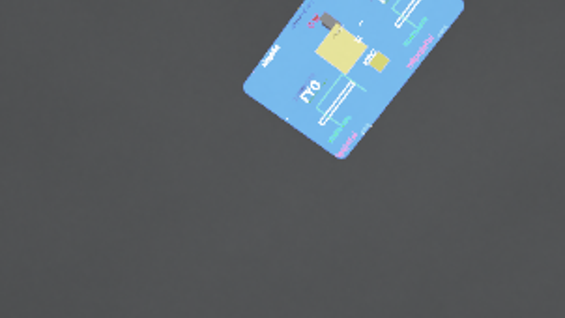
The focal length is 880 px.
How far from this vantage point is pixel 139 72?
379mm

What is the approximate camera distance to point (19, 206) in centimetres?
40.4

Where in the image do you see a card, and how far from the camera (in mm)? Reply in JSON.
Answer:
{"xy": [354, 43], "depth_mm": 365}

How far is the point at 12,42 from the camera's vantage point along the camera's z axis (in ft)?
1.245

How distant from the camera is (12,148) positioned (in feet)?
1.297
